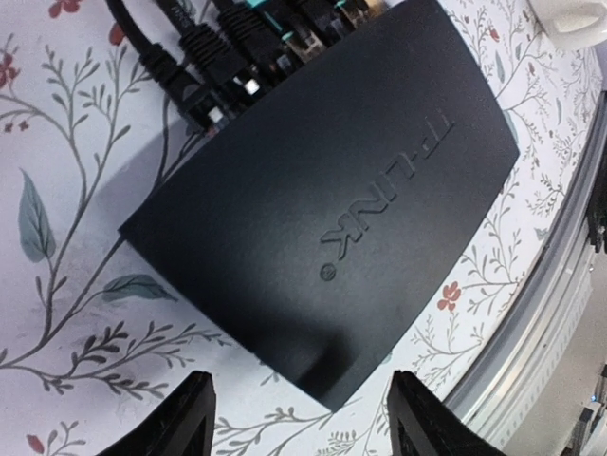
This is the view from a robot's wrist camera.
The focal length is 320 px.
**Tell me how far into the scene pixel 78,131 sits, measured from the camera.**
0.089 m

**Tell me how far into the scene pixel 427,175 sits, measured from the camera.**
0.116 m

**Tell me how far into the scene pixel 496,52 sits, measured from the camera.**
0.172 m

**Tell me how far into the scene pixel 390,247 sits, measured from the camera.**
0.111 m

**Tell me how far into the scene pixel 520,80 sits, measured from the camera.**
0.186 m

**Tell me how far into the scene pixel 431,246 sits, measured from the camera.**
0.119 m

